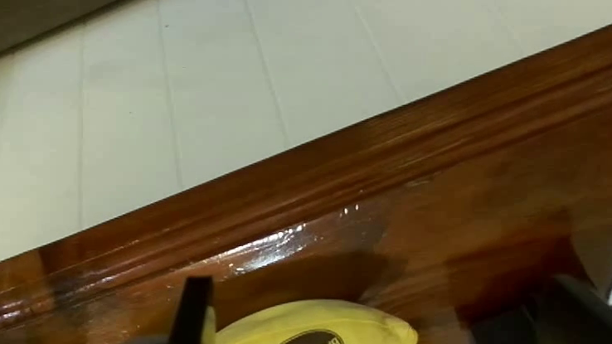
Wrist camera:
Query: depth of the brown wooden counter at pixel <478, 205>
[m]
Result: Its depth is about 0.322 m.
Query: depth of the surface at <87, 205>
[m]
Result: Its depth is about 0.444 m.
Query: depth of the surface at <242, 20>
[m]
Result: Its depth is about 0.534 m.
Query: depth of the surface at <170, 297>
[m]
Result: Its depth is about 0.322 m.
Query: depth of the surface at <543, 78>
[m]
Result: Its depth is about 0.291 m.
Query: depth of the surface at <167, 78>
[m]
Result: Its depth is about 0.514 m.
